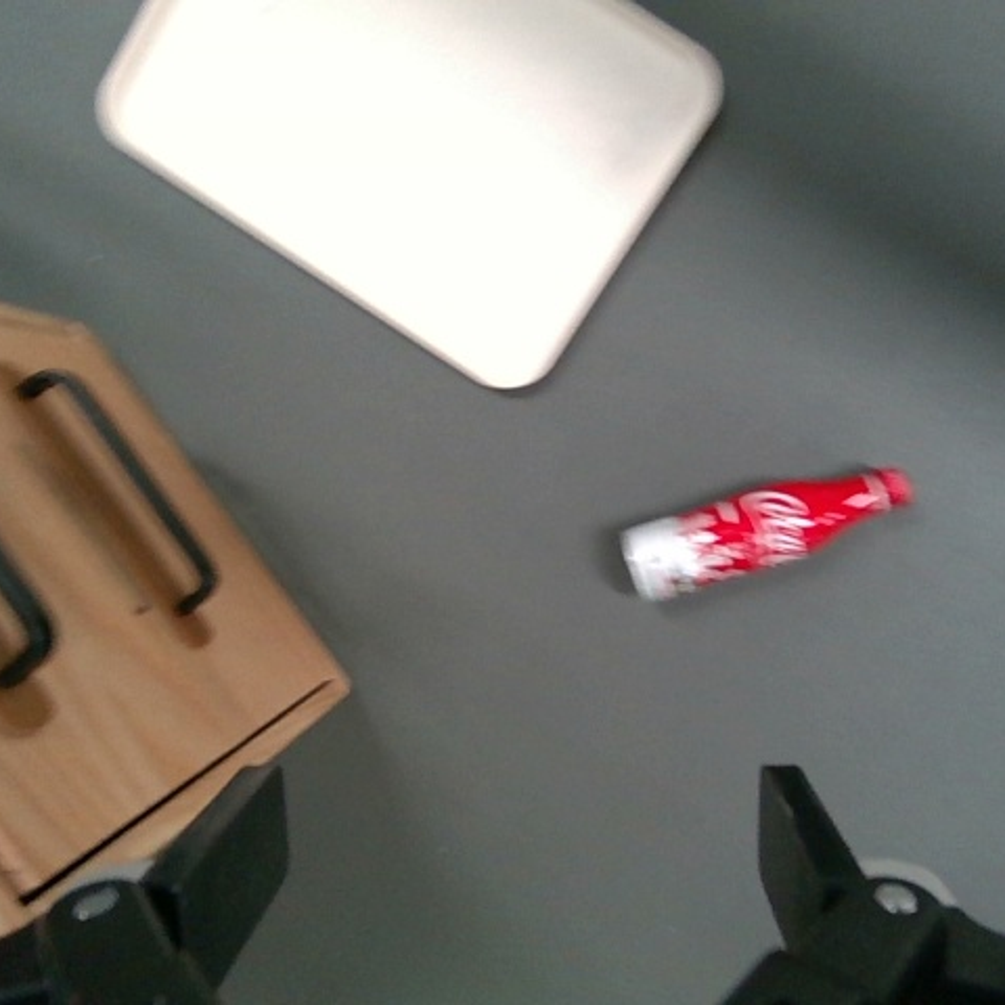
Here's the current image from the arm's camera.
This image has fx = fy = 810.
- I'd like to know the width of the bottle.
- Roughly 2.1 inches
- If you measured straight from the bottle @ column 771, row 524 to the handle @ column 45, row 377 with a ruler, what would you get?
- Roughly 18.2 inches
- Estimate the actual length of the bottle.
- Roughly 7.8 inches
- Give me the depth of the bottle.
- Roughly 21.4 inches
